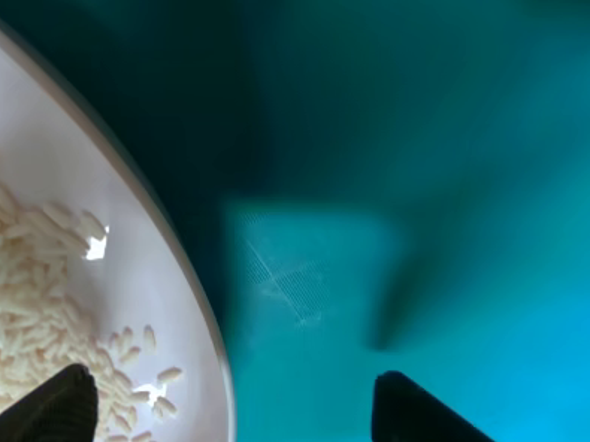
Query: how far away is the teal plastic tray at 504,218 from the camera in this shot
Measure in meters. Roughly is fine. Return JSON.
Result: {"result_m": 0.09}
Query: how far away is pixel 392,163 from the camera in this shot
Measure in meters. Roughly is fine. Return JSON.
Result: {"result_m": 0.09}
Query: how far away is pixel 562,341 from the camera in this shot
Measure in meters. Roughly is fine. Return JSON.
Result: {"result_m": 0.11}
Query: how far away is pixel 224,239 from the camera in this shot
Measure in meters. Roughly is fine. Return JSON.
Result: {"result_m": 0.09}
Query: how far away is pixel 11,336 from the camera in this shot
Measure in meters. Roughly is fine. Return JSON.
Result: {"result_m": 0.09}
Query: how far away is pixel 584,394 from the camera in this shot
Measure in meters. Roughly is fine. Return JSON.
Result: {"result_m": 0.12}
